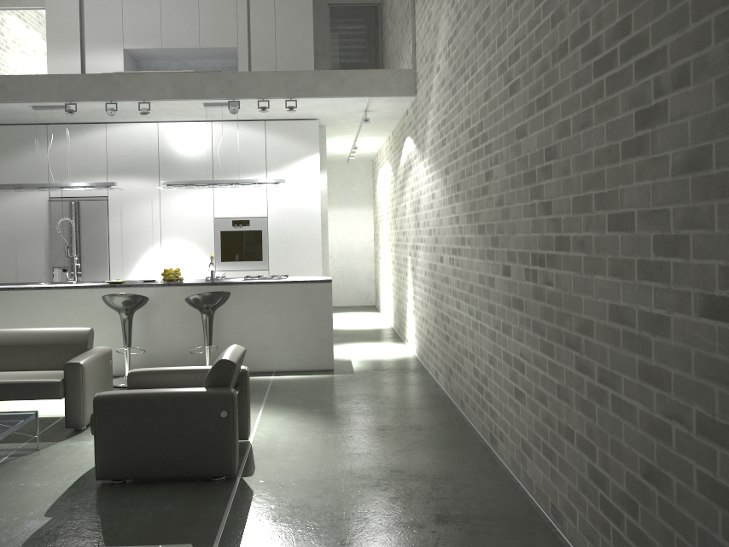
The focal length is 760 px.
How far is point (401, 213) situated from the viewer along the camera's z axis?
10308 mm

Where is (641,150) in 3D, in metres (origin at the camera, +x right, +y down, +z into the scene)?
(0.96, -0.43, 2.64)

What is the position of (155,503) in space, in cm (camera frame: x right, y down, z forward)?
(-114, 125, 414)

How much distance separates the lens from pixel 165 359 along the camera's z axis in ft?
26.3

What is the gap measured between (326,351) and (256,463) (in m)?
3.32

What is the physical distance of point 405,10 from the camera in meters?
9.24

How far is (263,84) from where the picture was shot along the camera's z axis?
27.4 ft

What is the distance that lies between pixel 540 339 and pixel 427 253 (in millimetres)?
4073

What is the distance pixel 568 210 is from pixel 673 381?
3.77 ft

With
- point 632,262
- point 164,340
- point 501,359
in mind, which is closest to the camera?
point 632,262

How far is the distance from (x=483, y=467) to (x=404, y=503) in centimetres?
81

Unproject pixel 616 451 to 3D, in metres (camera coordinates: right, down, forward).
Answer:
(0.97, 0.68, 2.95)

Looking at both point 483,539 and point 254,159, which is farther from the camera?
point 254,159

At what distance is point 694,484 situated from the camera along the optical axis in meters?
2.35

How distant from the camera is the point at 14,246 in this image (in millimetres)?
9732

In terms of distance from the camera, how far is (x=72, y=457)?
503cm

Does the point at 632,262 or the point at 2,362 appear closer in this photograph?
the point at 632,262

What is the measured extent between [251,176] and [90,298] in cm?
284

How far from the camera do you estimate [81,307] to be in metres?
7.95

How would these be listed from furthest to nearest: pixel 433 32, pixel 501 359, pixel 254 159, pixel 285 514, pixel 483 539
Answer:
1. pixel 254 159
2. pixel 433 32
3. pixel 501 359
4. pixel 285 514
5. pixel 483 539

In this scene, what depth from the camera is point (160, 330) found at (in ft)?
26.3

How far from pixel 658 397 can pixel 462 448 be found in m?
2.68

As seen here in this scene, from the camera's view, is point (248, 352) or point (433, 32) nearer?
point (433, 32)
